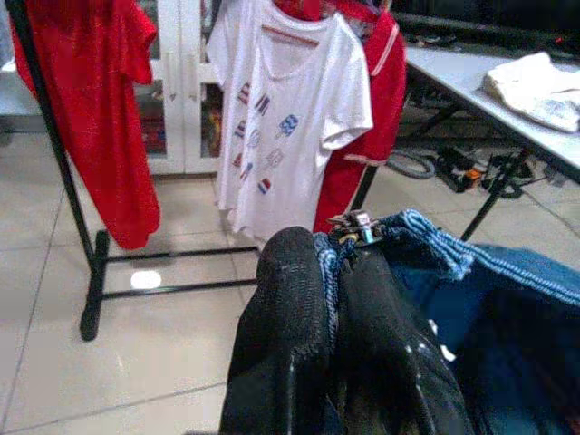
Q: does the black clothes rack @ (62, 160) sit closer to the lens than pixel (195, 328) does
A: Yes.
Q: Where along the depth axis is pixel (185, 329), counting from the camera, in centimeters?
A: Approximately 92.7 centimeters.
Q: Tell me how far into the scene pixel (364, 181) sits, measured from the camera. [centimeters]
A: Approximately 97.6 centimeters.
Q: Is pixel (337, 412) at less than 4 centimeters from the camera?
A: No.
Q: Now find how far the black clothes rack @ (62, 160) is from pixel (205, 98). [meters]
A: Straight line: 0.536 meters.
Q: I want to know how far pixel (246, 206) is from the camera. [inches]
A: About 37.6 inches from the camera.
